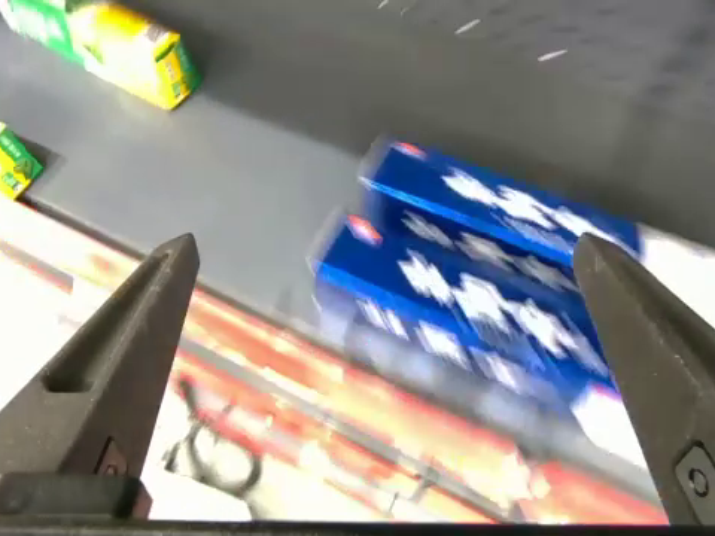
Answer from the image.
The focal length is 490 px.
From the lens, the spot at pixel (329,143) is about 14.6 inches away.
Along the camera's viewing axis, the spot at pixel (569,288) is 10.5 inches out.
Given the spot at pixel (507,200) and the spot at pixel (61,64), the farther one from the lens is the spot at pixel (61,64).
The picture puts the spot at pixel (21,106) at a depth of 15.2 inches.
